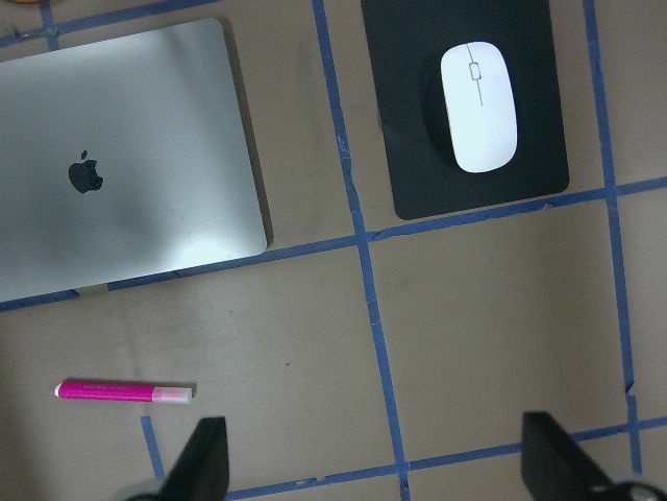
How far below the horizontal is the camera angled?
81 degrees.
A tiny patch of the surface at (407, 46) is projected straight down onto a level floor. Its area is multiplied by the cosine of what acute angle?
1 degree.
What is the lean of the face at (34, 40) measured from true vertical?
90 degrees.
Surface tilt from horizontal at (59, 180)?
2 degrees.
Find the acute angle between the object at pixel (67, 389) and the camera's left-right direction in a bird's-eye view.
2 degrees.
